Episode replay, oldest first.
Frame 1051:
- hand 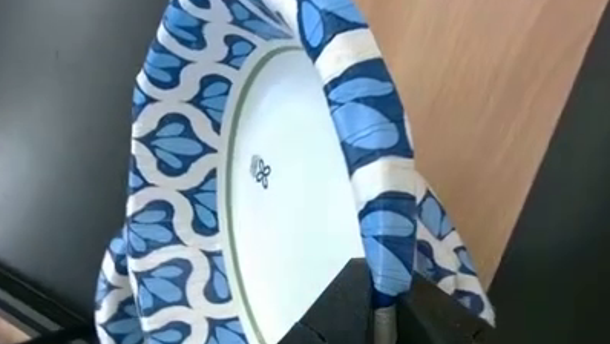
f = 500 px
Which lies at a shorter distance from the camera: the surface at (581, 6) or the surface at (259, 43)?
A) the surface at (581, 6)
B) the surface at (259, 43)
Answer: B)
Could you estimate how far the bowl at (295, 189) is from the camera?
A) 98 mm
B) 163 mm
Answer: B)
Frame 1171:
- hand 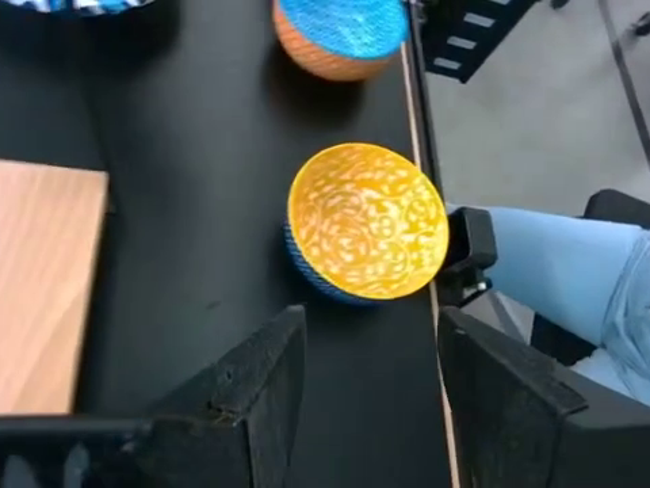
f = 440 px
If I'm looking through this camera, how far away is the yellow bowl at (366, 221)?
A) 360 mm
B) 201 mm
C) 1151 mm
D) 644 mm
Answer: A)
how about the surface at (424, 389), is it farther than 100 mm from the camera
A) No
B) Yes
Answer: B)
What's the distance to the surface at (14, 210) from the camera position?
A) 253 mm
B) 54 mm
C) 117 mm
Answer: A)
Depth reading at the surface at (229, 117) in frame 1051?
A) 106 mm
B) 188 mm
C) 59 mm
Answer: B)
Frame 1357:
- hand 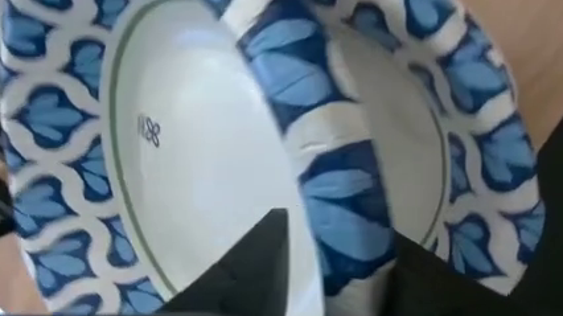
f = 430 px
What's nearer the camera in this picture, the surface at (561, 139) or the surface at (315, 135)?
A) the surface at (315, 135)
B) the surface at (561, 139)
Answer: A)
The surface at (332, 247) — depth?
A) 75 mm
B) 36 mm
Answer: A)
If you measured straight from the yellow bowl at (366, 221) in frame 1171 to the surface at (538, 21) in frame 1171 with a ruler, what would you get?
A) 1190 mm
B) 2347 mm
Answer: B)
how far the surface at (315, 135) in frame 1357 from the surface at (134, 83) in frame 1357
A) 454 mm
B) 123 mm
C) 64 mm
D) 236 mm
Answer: B)
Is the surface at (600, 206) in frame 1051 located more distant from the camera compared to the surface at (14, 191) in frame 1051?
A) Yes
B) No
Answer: B)
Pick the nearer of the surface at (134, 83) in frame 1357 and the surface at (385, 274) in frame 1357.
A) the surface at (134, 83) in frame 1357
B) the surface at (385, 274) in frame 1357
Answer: B)
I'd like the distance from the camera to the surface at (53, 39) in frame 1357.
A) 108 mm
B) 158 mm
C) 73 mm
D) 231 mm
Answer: B)
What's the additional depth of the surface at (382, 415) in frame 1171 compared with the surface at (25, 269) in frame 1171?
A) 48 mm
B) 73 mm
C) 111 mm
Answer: B)
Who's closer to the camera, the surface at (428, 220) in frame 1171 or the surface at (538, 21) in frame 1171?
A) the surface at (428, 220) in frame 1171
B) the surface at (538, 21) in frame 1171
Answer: A)
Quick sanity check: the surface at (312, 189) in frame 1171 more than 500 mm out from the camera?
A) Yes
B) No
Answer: B)
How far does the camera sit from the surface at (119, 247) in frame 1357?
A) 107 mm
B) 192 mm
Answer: B)
